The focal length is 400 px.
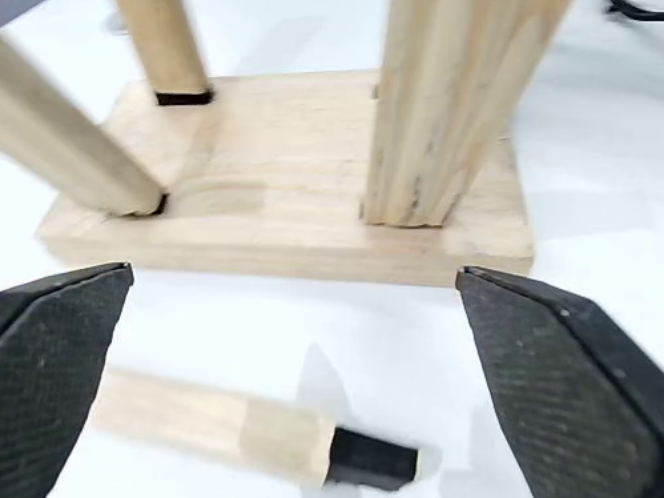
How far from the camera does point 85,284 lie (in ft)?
0.268

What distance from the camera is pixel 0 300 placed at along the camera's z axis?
0.217 ft

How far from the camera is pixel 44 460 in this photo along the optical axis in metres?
0.065

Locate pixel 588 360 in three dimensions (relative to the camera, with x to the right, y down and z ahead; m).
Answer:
(0.037, 0.016, 0.061)

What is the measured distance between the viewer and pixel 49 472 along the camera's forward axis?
0.067 metres

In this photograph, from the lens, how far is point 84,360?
0.255 feet

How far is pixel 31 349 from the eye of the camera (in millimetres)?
62

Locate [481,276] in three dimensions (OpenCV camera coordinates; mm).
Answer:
(37, 7, 102)

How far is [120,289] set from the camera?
98 mm

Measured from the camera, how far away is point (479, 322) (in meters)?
0.097

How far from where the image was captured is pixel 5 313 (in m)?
0.062

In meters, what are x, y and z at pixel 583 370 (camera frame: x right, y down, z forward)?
(0.037, 0.018, 0.062)
